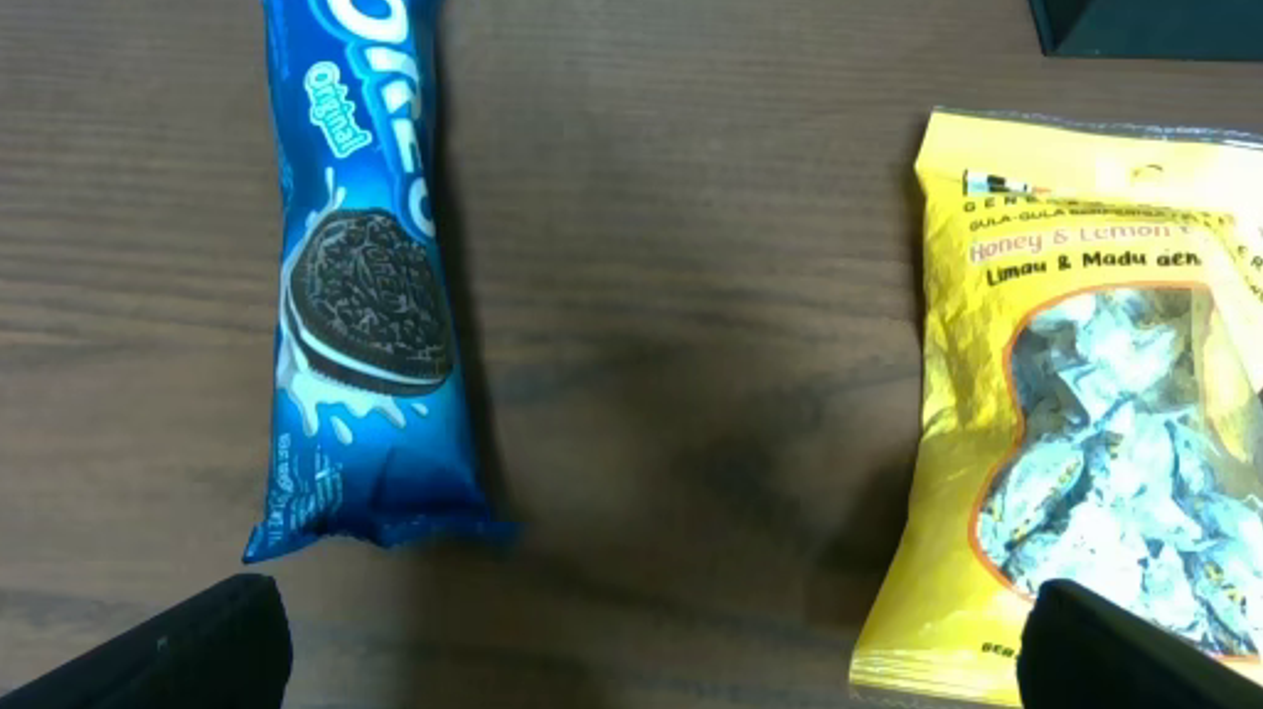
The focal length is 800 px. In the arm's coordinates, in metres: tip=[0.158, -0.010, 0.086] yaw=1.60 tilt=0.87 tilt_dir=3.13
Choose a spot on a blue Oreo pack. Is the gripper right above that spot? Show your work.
Blue Oreo pack: at (372, 436)
Spot straight below the gripper: (622, 650)
Error right in the picture ≈ -0.053 m
Error up in the picture ≈ 0.039 m
Picture right, in the arm's axes = (cos(yaw), sin(yaw)) = (cos(1.60), sin(1.60)) = (-0.029, 1.000)
Picture up, in the arm's axes = (-sin(yaw), cos(yaw)) = (-1.000, -0.029)
Move = error right * picture right + error up * picture up = -0.053 * (-0.029, 1.000) + 0.039 * (-1.000, -0.029) = (-0.037, -0.054) m
Goal = tip + move = (0.158, -0.010) + (-0.037, -0.054) = (0.121, -0.064) m
Length of the move = sqrt((-0.037)^2 + (-0.054)^2) = 0.065 m
Lined up (within 0.02 m)? 0.065 >= 0.02, so no
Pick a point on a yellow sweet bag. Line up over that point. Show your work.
Yellow sweet bag: at (1148, 252)
Spot straight below the gripper: (622, 650)
Error right in the picture ≈ 0.116 m
Error up in the picture ≈ 0.083 m
Picture right, in the arm's axes = (cos(yaw), sin(yaw)) = (cos(1.60), sin(1.60)) = (-0.029, 1.000)
Picture up, in the arm's axes = (-sin(yaw), cos(yaw)) = (-1.000, -0.029)
Move = error right * picture right + error up * picture up = 0.116 * (-0.029, 1.000) + 0.083 * (-1.000, -0.029) = (-0.086, 0.114) m
Goal = tip + move = (0.158, -0.010) + (-0.086, 0.114) = (0.072, 0.104) m
Length of the move = sqrt((-0.086)^2 + 0.114^2) = 0.143 m
Lined up already (within 0.02 m)? 0.143 >= 0.02, so no
